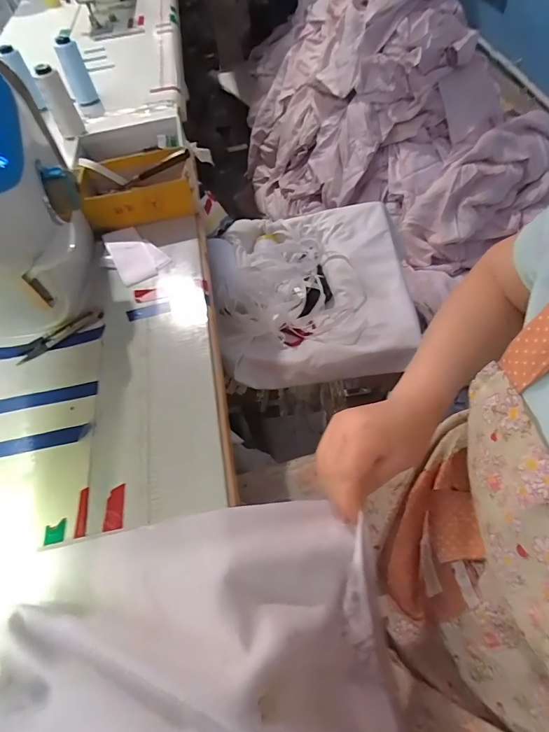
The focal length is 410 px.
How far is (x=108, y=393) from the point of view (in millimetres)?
416

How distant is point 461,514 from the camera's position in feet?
1.159

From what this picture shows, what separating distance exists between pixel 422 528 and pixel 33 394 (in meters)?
0.435

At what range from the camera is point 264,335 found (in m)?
0.725

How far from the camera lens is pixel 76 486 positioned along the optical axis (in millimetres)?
360

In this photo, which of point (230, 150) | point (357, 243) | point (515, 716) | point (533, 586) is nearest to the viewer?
point (533, 586)

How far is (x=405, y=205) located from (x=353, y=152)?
220 mm

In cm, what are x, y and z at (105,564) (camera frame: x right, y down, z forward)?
(-13.0, 15.3, 31.3)

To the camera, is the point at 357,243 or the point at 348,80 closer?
the point at 357,243

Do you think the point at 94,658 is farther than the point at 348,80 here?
No

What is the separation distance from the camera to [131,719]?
0.257 meters

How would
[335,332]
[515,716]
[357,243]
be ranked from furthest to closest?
[357,243]
[335,332]
[515,716]

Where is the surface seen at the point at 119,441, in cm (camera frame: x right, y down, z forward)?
(-14.5, 7.0, 38.1)

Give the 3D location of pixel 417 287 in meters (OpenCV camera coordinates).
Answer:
(0.409, -0.225, 1.165)

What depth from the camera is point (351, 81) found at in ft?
3.776

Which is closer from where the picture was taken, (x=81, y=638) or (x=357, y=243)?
(x=81, y=638)

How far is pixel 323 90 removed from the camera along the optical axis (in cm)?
123.3

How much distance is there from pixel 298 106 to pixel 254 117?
7.71 inches

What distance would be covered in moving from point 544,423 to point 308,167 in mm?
1307

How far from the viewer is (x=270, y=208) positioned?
1.479 meters

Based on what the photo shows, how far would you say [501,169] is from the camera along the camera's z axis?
3.968ft

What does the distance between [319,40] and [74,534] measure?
1.537 meters

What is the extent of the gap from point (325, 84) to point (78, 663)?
1400mm
